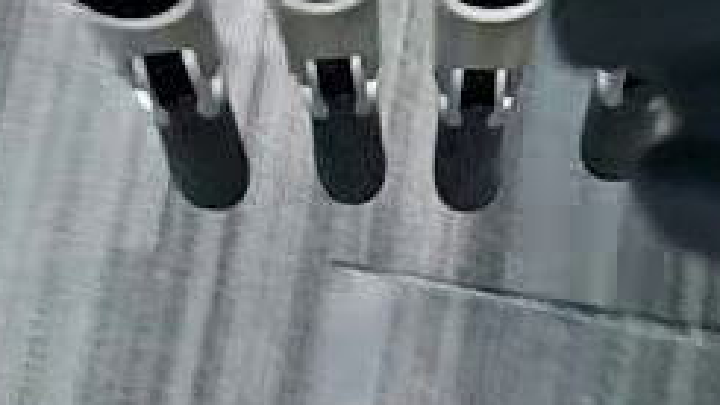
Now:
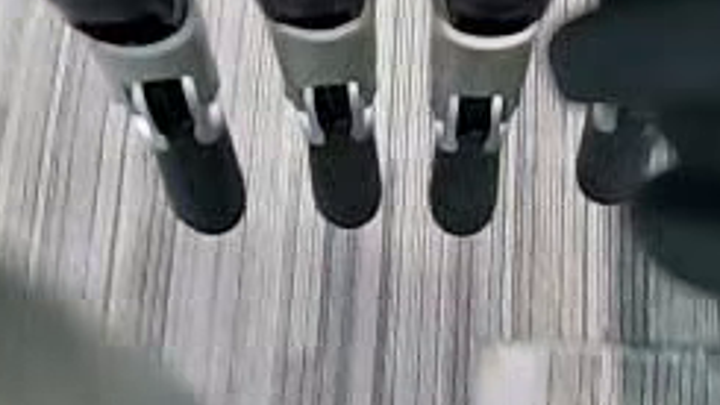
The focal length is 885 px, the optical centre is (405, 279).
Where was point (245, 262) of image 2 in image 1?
[82, 148]
